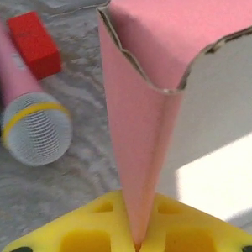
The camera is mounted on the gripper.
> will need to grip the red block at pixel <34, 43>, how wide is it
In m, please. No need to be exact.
About 0.03 m.
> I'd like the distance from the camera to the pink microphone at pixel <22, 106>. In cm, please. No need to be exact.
The camera is 24 cm from the pink microphone at pixel <22, 106>.
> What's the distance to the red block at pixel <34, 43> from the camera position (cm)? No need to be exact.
I'd estimate 30 cm.
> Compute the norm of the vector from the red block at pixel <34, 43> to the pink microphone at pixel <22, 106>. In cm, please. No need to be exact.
It comes to 8 cm.
